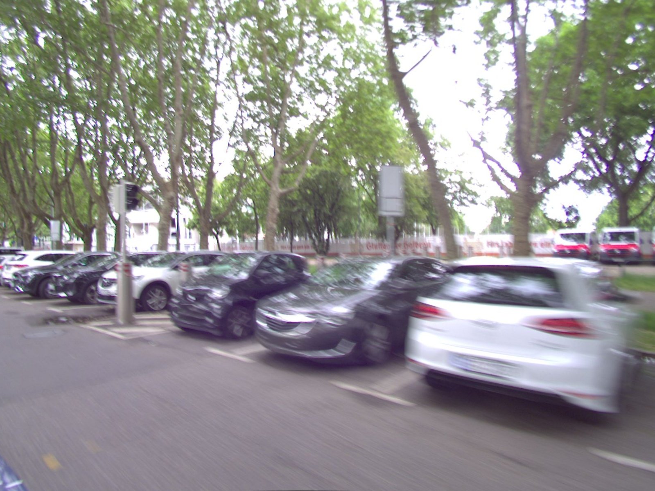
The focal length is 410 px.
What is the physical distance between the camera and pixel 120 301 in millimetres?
10330

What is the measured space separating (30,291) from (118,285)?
5.08m

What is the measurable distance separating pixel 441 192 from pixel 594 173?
36.8 metres

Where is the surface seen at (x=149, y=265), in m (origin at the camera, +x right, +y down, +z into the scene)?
(-4.51, 0.49, 10.12)

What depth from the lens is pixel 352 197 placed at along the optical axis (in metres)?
57.0

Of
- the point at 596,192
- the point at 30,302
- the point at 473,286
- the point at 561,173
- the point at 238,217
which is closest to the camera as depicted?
the point at 473,286

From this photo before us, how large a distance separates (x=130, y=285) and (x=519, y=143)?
1351cm

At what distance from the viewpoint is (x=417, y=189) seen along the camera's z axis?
40618mm

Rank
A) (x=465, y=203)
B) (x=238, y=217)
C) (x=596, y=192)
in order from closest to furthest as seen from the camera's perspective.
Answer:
(x=596, y=192), (x=465, y=203), (x=238, y=217)

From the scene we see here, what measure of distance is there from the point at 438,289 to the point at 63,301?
375 inches

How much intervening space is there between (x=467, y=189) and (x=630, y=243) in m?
21.4

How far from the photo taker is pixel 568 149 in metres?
29.6

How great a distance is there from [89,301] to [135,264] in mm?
2403

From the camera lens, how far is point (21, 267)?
12607 millimetres

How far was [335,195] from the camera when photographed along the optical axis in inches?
1889

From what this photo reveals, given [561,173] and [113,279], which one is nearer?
[113,279]

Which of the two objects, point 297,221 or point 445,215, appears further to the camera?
point 297,221

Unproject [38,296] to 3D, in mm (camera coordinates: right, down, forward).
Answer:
(-8185, 1394, 11155)

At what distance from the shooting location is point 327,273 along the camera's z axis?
6180 millimetres

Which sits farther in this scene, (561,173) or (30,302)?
(561,173)

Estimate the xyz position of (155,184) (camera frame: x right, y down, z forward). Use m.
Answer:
(-19.21, -6.67, 44.70)

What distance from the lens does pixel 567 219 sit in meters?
37.8

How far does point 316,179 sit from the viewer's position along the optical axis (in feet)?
155
